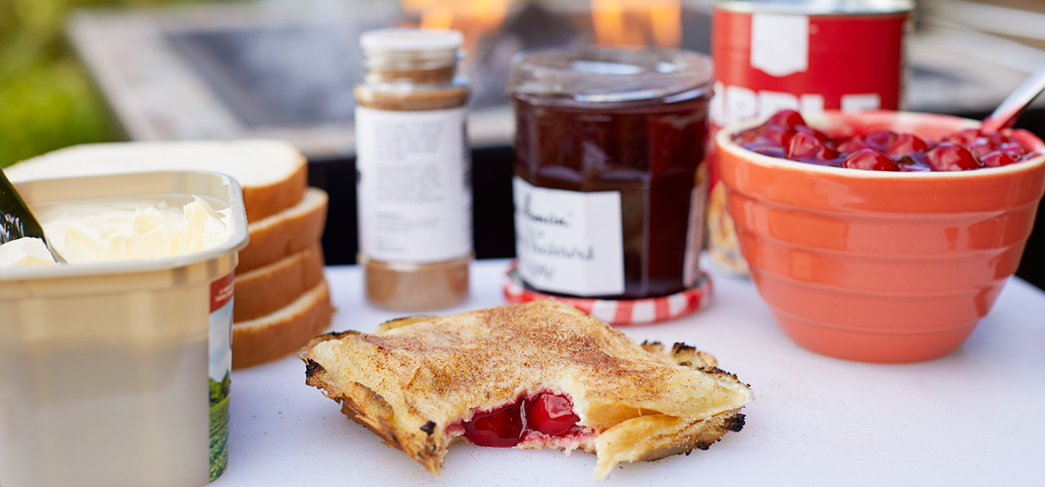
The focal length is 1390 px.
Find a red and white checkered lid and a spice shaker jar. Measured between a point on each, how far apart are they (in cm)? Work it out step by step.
Red and white checkered lid: at (620, 306), depth ≈ 54.7 cm
Spice shaker jar: at (414, 168), depth ≈ 54.5 cm
Offset across the image ≈ 9.7 cm
Depth offset = 54.7 - 54.5 = 0.2 cm
Straight-line distance = √(offset across the image² + depth offset²) = √(9.7² + 0.2²) = 9.7 cm
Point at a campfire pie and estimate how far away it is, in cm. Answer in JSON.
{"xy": [525, 384], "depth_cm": 45.4}
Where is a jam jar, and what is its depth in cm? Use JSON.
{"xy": [610, 168], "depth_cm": 53.3}
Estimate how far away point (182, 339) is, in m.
0.413
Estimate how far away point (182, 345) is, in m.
0.413
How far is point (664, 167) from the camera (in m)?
0.538
